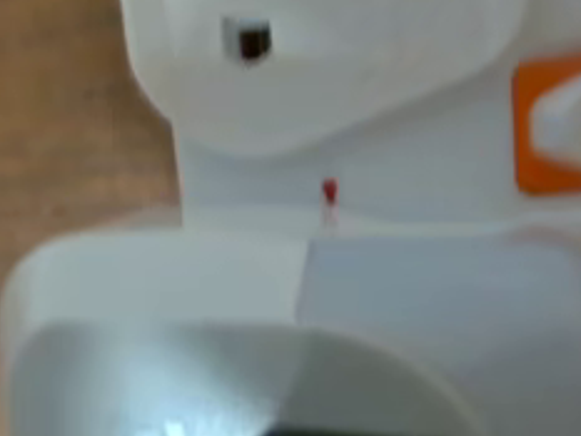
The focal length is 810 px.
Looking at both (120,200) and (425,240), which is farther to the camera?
(120,200)

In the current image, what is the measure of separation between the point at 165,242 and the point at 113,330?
0.035ft

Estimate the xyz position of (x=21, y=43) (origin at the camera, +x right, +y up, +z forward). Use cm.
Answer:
(-4.8, 3.2, 14.1)

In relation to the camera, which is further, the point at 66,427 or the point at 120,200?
the point at 120,200

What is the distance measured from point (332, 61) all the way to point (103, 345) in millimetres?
43

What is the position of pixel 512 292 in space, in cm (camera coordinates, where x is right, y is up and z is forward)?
(1.9, -0.7, 7.6)

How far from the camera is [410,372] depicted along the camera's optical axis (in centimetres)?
7.2

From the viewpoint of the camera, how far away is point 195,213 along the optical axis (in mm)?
110

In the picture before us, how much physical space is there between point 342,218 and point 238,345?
34 mm

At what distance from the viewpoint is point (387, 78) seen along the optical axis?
97 millimetres

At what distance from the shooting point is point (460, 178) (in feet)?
0.33

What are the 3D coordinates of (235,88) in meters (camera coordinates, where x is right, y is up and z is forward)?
(-0.007, 0.016, 0.101)

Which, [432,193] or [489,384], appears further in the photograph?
[432,193]

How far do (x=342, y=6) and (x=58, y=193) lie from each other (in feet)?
0.23

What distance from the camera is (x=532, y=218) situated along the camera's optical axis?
0.10m

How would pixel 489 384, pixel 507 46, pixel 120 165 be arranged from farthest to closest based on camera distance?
pixel 120 165
pixel 507 46
pixel 489 384

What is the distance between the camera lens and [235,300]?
0.08 m

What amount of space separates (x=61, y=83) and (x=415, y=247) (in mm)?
84

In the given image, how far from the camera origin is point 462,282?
0.251ft

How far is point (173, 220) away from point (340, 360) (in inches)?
2.78

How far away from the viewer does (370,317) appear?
0.244 feet

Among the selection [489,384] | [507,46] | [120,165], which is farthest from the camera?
[120,165]

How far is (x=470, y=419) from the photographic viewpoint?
7.1 cm
